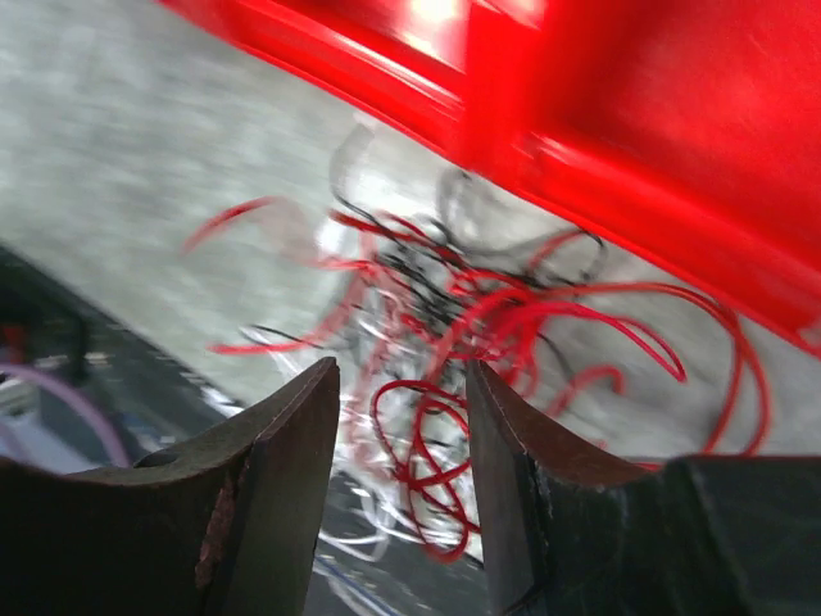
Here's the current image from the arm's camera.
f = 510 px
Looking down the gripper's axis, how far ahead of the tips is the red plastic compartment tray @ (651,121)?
about 7.2 cm

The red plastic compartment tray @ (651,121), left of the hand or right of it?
right

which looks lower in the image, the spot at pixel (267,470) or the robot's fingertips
the spot at pixel (267,470)

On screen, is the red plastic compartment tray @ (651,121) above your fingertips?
yes

